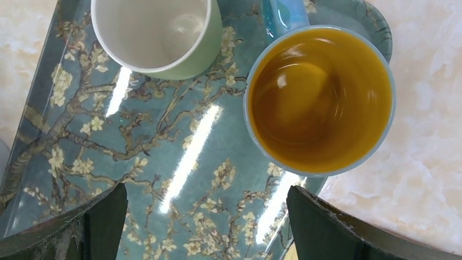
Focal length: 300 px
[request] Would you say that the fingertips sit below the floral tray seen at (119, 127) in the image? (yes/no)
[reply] Yes.
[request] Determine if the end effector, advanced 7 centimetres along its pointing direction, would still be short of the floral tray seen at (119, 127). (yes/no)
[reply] Yes
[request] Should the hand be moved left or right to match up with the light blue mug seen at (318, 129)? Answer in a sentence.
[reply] To line up with the light blue mug seen at (318, 129), the gripper must shift right.
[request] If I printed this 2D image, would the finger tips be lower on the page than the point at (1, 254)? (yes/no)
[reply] No.
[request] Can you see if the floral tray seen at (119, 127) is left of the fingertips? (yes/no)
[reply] Yes
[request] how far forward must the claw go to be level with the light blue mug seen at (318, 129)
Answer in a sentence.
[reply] Projected onto the approach axis, the distance from the fingertips to the light blue mug seen at (318, 129) comes to 11.3 centimetres.
